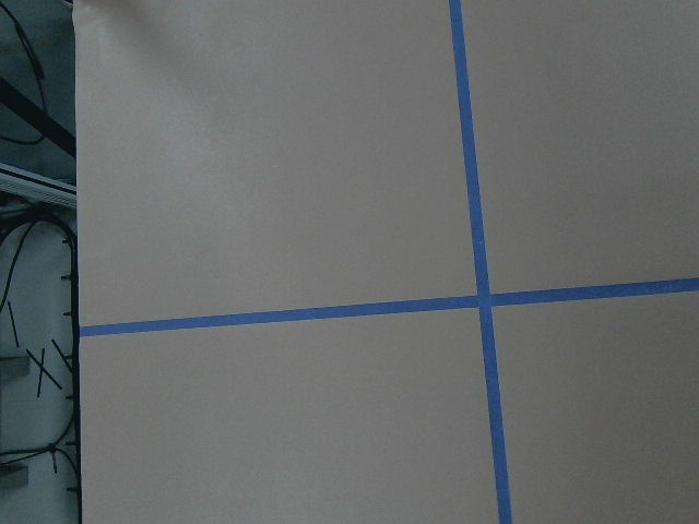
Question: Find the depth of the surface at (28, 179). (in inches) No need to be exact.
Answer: 47 in.

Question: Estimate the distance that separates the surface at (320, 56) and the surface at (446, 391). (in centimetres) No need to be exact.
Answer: Just about 32 cm.

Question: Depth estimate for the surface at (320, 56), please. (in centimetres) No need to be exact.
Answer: 47 cm, roughly.

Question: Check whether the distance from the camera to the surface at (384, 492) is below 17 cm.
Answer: No.

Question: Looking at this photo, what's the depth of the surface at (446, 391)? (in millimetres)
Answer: Looks like 414 mm.

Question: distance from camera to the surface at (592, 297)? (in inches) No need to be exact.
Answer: 16 in, roughly.

